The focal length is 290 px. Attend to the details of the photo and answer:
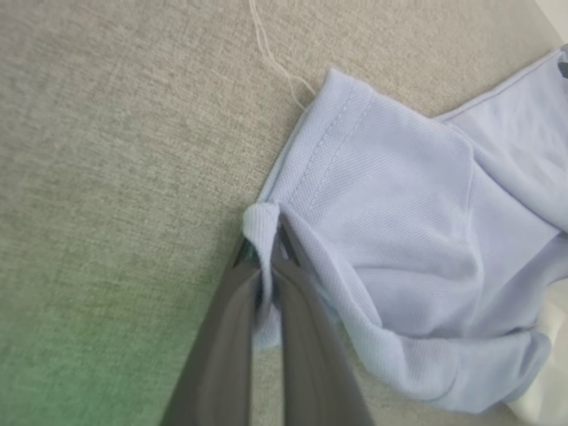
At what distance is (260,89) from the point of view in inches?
3.93

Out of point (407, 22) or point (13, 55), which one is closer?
point (13, 55)

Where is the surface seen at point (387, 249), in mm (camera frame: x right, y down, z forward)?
(45, 16, 132)

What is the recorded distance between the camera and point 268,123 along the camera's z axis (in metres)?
0.102

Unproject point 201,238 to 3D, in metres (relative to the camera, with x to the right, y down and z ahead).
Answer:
(-0.027, 0.008, 0.091)

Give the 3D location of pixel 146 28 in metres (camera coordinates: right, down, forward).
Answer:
(-0.041, -0.056, 0.080)

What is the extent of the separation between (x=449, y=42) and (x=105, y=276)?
209 millimetres

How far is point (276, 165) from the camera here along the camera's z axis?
10.7 cm

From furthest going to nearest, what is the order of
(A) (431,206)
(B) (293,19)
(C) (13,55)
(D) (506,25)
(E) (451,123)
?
(D) (506,25)
(E) (451,123)
(A) (431,206)
(B) (293,19)
(C) (13,55)

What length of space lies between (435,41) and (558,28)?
8.12 inches

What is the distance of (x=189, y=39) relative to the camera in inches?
3.40

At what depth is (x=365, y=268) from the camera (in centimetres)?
13.1

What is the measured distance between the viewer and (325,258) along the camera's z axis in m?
0.104

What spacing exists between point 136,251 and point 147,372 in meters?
0.039

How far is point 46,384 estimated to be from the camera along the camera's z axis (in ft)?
0.246

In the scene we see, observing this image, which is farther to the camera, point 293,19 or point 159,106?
point 293,19

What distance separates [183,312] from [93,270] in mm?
30

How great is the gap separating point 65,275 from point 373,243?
11.3 centimetres

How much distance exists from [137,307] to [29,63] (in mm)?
74

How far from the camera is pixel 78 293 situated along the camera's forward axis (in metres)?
0.076

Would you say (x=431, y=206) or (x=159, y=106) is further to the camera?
(x=431, y=206)

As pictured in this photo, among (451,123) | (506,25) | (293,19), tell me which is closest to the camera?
(293,19)

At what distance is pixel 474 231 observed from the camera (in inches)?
6.62
